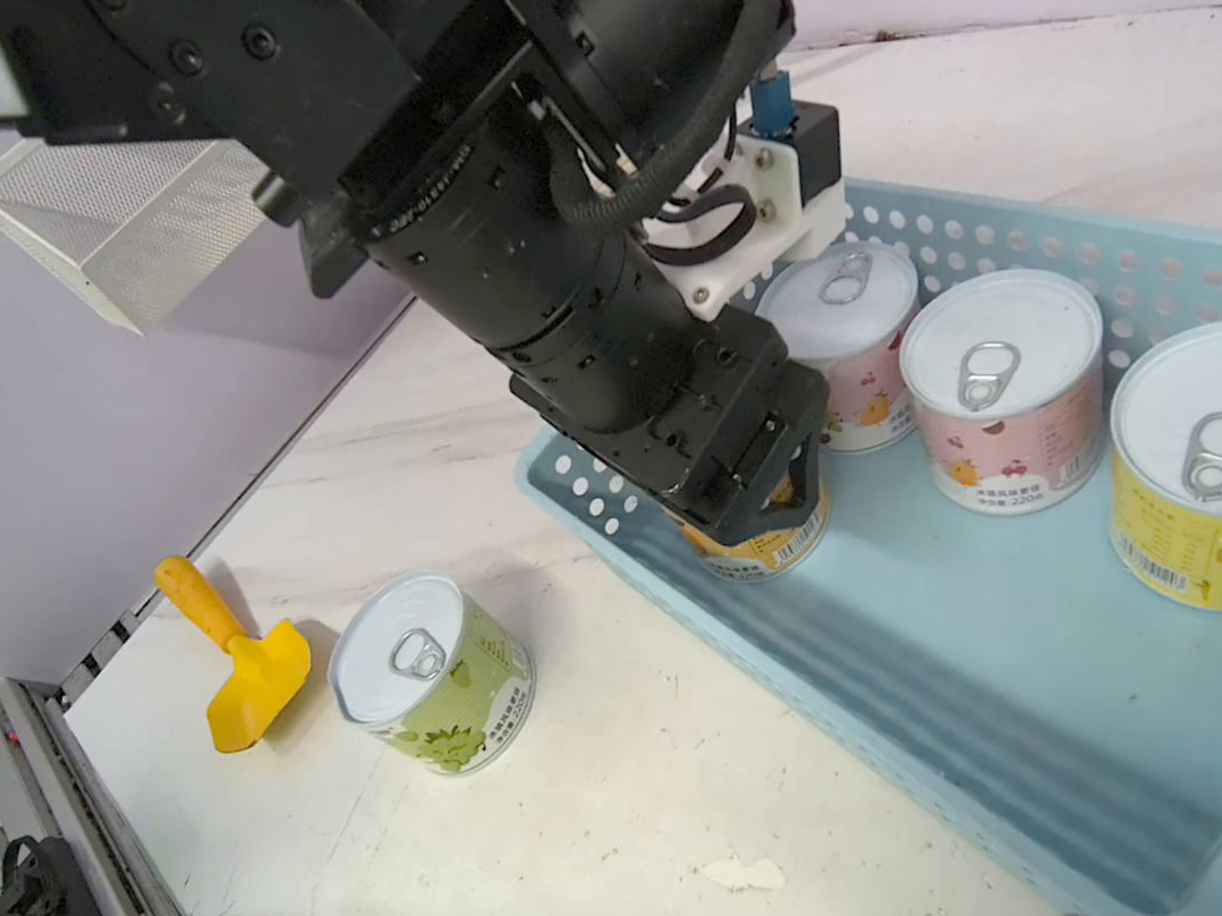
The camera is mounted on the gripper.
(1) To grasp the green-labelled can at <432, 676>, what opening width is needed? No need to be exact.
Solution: 9 cm.
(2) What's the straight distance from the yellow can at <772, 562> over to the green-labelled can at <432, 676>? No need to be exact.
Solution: 16 cm.
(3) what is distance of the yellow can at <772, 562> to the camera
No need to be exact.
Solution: 35 cm.
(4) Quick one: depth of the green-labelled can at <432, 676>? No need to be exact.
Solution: 34 cm.
